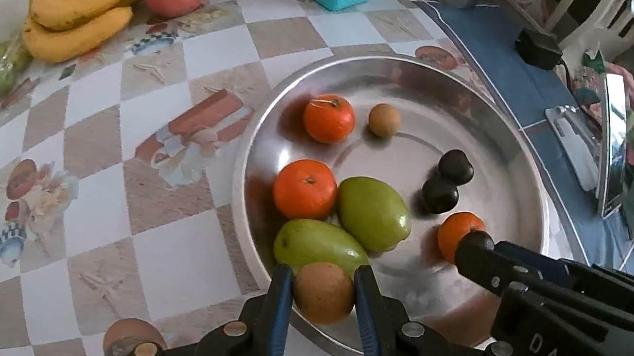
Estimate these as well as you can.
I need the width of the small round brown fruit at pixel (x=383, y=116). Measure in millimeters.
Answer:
about 24 mm
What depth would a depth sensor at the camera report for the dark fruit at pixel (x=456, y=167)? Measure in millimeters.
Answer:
about 199 mm
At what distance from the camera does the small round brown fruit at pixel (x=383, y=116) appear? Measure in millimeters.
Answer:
about 210 mm
